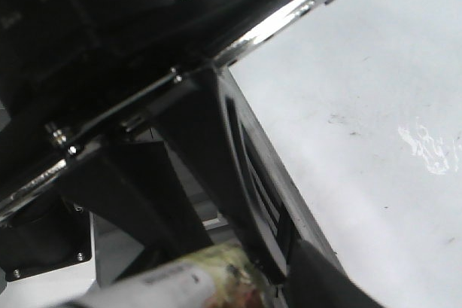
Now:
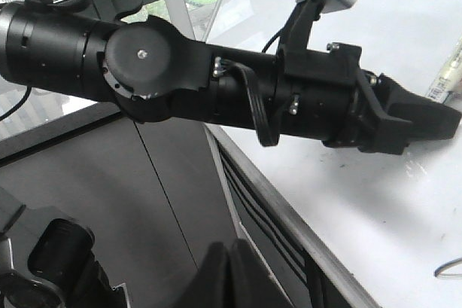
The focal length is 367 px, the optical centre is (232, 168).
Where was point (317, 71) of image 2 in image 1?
moved
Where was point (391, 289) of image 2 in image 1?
[376, 280]
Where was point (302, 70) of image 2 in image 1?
moved
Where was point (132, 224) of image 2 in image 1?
hidden
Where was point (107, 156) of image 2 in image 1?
hidden
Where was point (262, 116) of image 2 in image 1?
moved
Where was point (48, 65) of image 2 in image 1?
moved
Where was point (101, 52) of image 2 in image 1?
moved
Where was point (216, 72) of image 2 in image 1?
moved
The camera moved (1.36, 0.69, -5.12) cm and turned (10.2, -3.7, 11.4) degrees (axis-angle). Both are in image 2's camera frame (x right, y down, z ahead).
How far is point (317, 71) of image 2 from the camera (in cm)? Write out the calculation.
In image 1: it moved, so can't triangulate
Depth by eye ~ 23.7 cm
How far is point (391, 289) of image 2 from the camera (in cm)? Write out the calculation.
In image 1: (376, 280)
Lens distortion: small
With the camera's turn undone = (376, 280) rotated by (-10.2, 3.7, -11.4) degrees = (443, 323)
Parallax in x = 443 - 391 = 52 px
Pixels from centre = 443 - 232 = 211 px
Depth = (focal length * move right - pixels from centre * move ahead) / parallax = (367 * 1.36 - 211 * (-5.12)) / 52 = (499.12 - (-1080.32)) / 52 = 1579.44 / 52 = 30.4 cm
